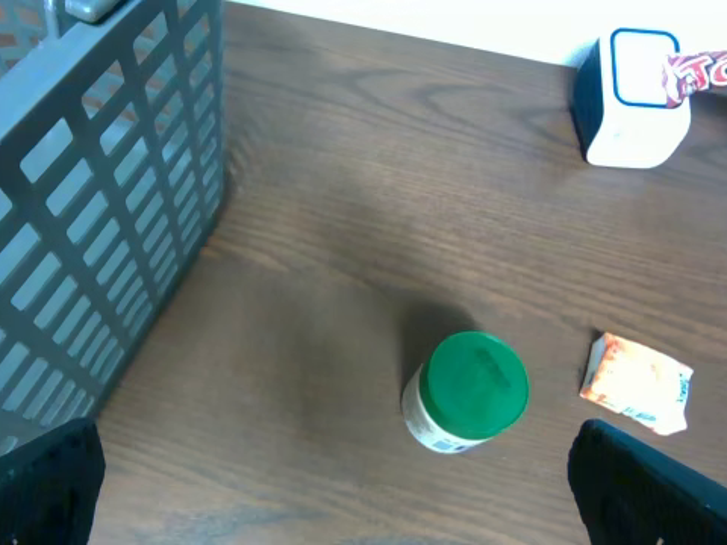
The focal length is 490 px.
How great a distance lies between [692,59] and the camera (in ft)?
1.65

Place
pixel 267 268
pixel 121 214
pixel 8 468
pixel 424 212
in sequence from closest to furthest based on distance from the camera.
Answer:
1. pixel 8 468
2. pixel 121 214
3. pixel 267 268
4. pixel 424 212

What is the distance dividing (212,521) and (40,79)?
11.63 inches

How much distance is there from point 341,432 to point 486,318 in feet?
0.52

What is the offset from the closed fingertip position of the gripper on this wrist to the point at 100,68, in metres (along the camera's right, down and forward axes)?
(-0.093, -0.111, 0.085)

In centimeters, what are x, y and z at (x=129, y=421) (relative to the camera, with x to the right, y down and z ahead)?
(-17.5, 11.1, 35.5)

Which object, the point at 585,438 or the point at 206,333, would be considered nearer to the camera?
the point at 585,438

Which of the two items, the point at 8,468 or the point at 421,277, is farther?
the point at 421,277

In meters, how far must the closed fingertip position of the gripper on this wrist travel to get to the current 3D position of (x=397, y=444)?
0.30

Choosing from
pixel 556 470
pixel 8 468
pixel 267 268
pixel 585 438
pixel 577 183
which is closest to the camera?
pixel 8 468

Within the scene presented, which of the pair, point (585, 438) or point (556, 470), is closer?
point (585, 438)

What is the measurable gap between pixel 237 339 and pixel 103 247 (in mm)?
169

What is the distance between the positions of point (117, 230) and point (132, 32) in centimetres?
9.9

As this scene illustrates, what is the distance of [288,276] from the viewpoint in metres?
0.43

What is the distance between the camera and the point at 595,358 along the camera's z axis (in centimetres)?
41.0

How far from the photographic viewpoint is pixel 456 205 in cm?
48.4

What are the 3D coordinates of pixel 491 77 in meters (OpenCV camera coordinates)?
(0.147, -0.225, 0.577)

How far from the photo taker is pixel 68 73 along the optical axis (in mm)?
164

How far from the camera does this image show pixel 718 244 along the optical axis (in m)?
0.50

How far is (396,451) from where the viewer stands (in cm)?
37.0

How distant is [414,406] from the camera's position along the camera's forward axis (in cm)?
34.3

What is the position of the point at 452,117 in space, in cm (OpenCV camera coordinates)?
(9.5, -16.8, 54.0)

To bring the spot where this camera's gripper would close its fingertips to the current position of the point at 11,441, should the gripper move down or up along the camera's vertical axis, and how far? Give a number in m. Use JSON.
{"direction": "down", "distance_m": 0.050}

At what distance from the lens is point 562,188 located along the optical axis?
512 mm

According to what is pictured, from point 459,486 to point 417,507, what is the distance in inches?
1.40

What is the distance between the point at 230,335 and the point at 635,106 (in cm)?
43.4

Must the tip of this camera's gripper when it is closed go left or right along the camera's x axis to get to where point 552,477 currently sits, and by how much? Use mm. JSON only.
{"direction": "right", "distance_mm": 148}
